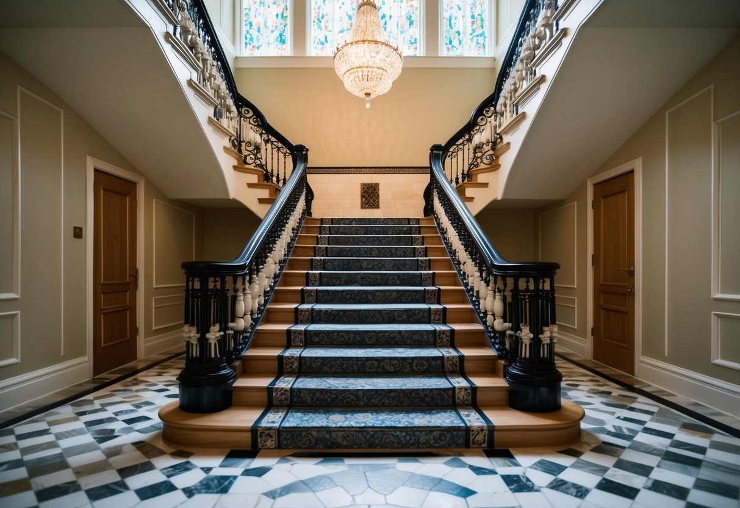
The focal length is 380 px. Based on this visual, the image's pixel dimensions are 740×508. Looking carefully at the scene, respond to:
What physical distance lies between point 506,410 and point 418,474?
785 mm

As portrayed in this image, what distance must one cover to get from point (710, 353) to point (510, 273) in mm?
1785

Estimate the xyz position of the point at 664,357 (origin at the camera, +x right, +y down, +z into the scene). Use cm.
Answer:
(257, 90, 331)

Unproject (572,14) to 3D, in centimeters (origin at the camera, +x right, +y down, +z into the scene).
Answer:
(159, -188, 298)

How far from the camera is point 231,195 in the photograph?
4699 millimetres

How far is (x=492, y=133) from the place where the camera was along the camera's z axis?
4898 mm

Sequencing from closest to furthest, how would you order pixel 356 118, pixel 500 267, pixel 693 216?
pixel 500 267 → pixel 693 216 → pixel 356 118

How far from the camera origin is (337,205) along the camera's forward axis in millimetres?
6562

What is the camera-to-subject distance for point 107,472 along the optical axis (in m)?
1.91

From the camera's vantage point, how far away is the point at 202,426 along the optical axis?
2.15 m

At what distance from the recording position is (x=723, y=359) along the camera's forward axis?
2764 millimetres

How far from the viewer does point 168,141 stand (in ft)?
12.9

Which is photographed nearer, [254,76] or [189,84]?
[189,84]

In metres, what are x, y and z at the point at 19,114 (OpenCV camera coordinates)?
(-2.66, -1.06, 2.87)

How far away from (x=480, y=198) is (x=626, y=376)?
2.57 m

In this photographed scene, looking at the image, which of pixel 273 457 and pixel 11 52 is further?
pixel 11 52

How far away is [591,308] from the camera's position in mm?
4453

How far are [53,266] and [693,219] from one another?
207 inches

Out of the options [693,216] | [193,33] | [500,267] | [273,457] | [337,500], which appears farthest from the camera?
[193,33]

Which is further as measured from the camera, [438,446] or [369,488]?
[438,446]

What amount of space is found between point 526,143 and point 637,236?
4.59 ft

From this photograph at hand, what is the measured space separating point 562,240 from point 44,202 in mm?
5666

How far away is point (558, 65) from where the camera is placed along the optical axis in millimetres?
3160
